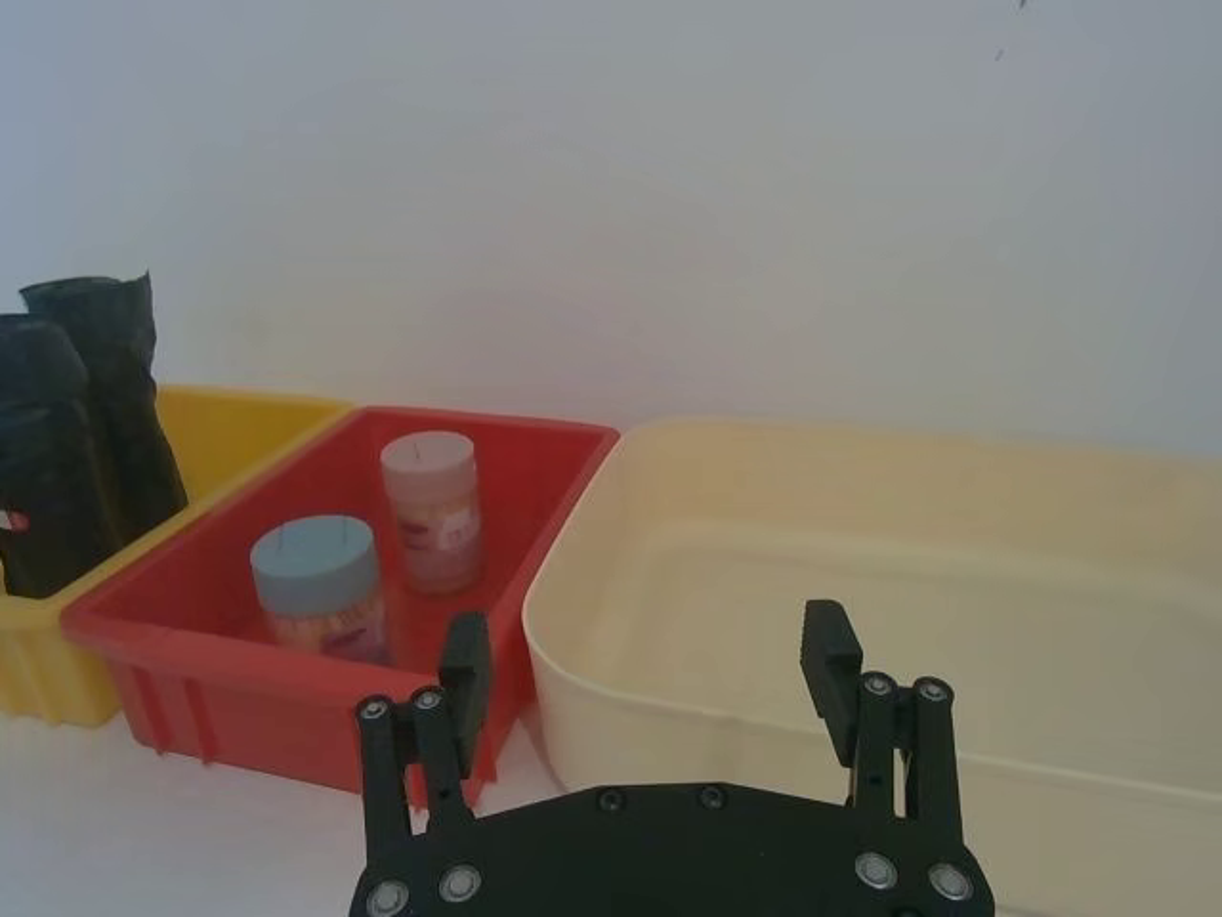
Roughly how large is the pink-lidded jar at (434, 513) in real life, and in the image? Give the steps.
Actual size ≈ 9.0 cm
Endpoints: (425, 432), (443, 593)
Size in the image = √((443 - 425)² + (593 - 432)²) = 162 px
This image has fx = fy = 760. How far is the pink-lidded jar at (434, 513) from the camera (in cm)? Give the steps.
Depth = focal length × actual size / size in the image = 760 × 9.0 / 162 = 42.2 cm
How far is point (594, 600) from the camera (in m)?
0.392
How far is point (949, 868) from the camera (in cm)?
10.0
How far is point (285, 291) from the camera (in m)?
0.571
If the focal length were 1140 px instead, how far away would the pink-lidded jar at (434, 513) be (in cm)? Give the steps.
Depth = focal length × actual size / size in the image = 1140 × 9.0 / 162 = 63.3 cm
